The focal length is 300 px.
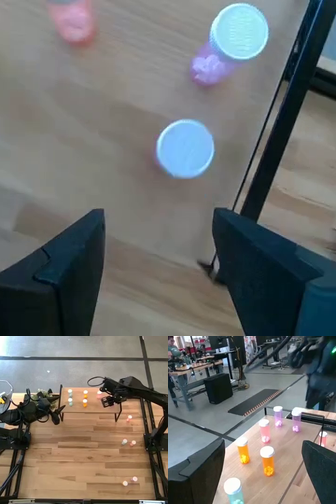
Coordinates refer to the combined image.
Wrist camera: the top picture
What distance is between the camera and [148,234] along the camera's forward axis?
202mm

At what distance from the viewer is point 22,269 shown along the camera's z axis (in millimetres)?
60

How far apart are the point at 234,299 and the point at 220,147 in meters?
0.13

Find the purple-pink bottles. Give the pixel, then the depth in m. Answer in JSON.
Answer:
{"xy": [240, 34], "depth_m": 0.145}

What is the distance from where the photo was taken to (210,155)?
0.14 meters

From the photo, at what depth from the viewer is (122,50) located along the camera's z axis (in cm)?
19.9

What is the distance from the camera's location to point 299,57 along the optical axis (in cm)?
18.3

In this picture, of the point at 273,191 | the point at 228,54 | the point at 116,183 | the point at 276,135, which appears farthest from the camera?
the point at 273,191

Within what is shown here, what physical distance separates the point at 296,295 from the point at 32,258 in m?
0.06

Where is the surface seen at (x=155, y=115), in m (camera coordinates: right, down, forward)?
(-0.009, -0.035, 0.203)

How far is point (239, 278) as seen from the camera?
0.292 ft

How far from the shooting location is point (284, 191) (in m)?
0.38

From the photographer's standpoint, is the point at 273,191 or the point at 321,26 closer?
the point at 321,26

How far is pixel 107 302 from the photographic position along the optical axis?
0.34m

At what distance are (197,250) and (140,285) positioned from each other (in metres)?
0.17

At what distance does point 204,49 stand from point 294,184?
236 millimetres

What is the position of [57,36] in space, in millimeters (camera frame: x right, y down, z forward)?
(-73, -87, 193)

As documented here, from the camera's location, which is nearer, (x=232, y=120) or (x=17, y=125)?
(x=17, y=125)
